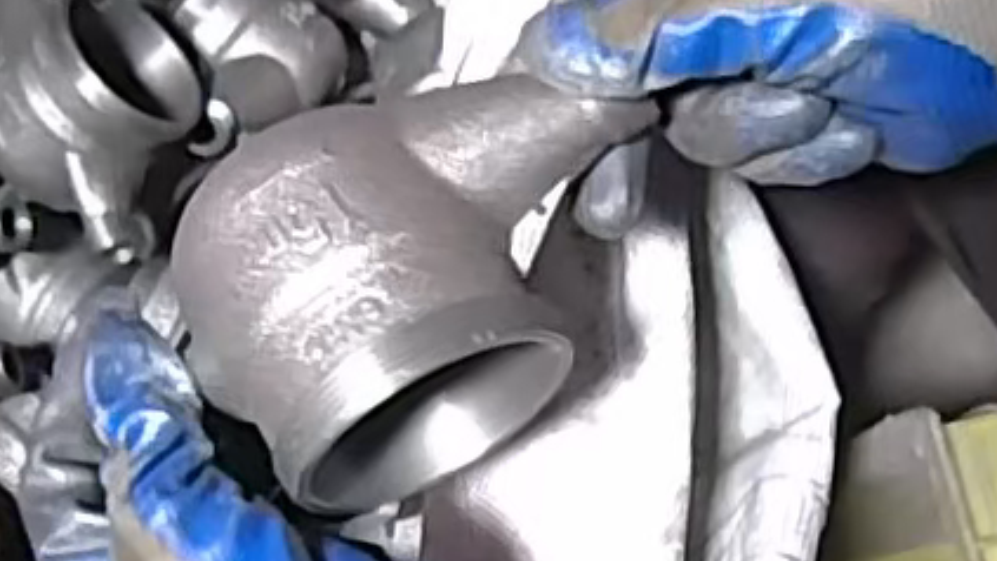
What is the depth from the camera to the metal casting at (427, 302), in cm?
34.0
